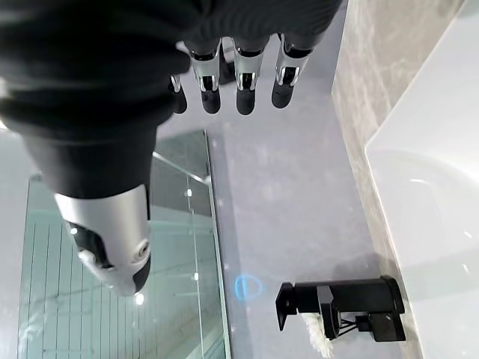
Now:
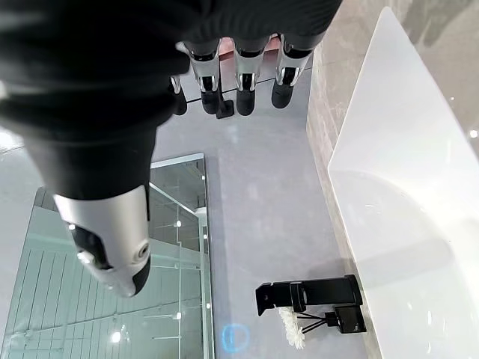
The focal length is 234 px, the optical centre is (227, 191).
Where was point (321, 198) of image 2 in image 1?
[349, 180]
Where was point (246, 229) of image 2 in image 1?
[260, 218]
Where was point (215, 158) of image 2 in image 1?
[220, 134]
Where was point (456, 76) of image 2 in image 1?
out of view
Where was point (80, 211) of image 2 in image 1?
on the gripper
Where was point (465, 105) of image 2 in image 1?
out of view
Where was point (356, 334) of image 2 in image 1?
[393, 342]
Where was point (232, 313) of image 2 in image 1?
[247, 312]
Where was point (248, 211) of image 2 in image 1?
[261, 197]
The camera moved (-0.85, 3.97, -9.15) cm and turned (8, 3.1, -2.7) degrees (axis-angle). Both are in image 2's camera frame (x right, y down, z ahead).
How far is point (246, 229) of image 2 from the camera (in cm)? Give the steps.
In image 1: (260, 218)
Lens distortion: small
Without the rotation = (260, 218) rotated by (-8, -3.1, 2.7) degrees = (246, 253)
Shift in y = 253 - 229 = 24 px
Pixels from centre = 253 - 191 = 62 px
Depth = (focal length × move down - pixels from centre × move ahead) / shift = (234 × 3.97 - 62 × (-9.15)) / 24 = (928.98 - (-567.3)) / 24 = 1496.28 / 24 = 62.3 cm
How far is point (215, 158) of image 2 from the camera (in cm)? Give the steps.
In image 1: (220, 134)
Lens distortion: small
Without the rotation = (220, 134) rotated by (-8, -3.1, 2.7) degrees = (209, 167)
Shift in y = 167 - 158 = 9 px, too small to triangulate
Estimated depth ≈ 75.2 cm
